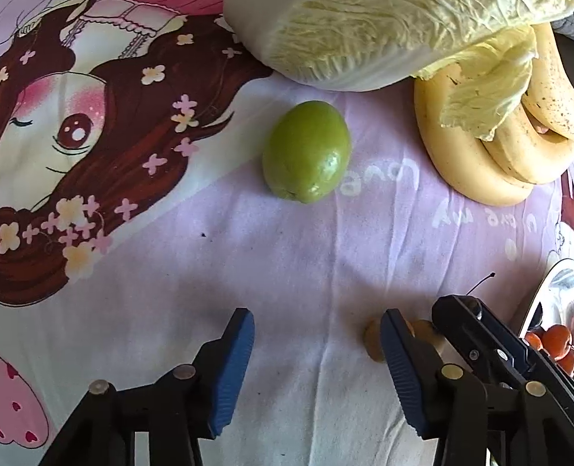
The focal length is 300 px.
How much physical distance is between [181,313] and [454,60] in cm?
15.7

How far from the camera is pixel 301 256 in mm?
141

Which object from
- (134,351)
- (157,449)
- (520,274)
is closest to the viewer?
(157,449)

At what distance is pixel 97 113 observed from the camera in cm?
11.7

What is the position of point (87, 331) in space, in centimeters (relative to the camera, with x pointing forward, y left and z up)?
(10.8, 9.2, -4.3)

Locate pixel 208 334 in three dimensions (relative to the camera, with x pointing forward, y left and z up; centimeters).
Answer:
(12.4, 3.6, -4.5)

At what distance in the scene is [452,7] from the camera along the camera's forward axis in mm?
60

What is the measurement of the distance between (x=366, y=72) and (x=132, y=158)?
0.112m

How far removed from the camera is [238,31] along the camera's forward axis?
123mm

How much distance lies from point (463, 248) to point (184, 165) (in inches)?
6.96

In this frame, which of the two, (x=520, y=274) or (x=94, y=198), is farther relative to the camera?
(x=520, y=274)

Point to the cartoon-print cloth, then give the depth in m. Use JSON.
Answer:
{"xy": [316, 256], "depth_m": 0.143}

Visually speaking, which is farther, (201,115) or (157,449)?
(201,115)

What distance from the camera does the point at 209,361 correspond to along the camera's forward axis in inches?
3.33

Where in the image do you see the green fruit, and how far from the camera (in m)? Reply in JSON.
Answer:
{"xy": [307, 151], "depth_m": 0.119}

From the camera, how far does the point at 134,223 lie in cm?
12.0

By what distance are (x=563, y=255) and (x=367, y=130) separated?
11.41 inches

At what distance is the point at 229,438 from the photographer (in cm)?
11.8

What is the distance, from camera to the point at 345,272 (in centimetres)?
14.6
